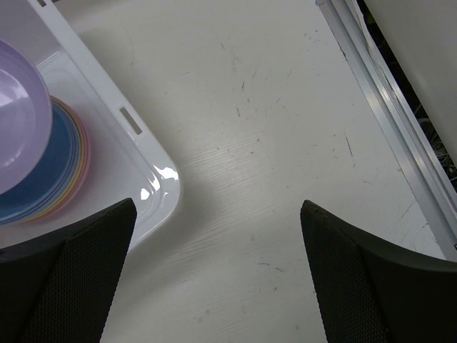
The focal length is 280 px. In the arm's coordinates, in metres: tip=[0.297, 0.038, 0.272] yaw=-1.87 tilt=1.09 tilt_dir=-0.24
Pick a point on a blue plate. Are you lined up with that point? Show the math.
Blue plate: pixel (46, 175)
Spot straight below the gripper: (245, 223)
Gap right in the picture ≈ -0.262 m
Gap up in the picture ≈ 0.059 m
Picture right, in the arm's axes = (cos(yaw), sin(yaw)) = (cos(-1.87), sin(-1.87)) = (-0.295, -0.956)
Picture up, in the arm's axes = (-sin(yaw), cos(yaw)) = (0.956, -0.295)
Move = gap right * picture right + gap up * picture up = -0.262 * (-0.295, -0.956) + 0.059 * (0.956, -0.295) = (0.134, 0.233) m
Goal = tip + move = (0.297, 0.038) + (0.134, 0.233) = (0.431, 0.271) m
Length of the move = sqrt(0.134^2 + 0.233^2) = 0.269 m
Lined up (within 0.02 m)? 0.269 >= 0.02, so no
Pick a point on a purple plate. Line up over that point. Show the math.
Purple plate: pixel (26, 110)
Spot straight below the gripper: (245, 223)
Gap right in the picture ≈ -0.247 m
Gap up in the picture ≈ 0.124 m
Picture right, in the arm's axes = (cos(yaw), sin(yaw)) = (cos(-1.87), sin(-1.87)) = (-0.295, -0.956)
Picture up, in the arm's axes = (-sin(yaw), cos(yaw)) = (0.956, -0.295)
Move = gap right * picture right + gap up * picture up = -0.247 * (-0.295, -0.956) + 0.124 * (0.956, -0.295) = (0.191, 0.200) m
Goal = tip + move = (0.297, 0.038) + (0.191, 0.200) = (0.488, 0.238) m
Length of the move = sqrt(0.191^2 + 0.200^2) = 0.277 m
Lined up before the move (within 0.02 m)? 0.277 >= 0.02, so no
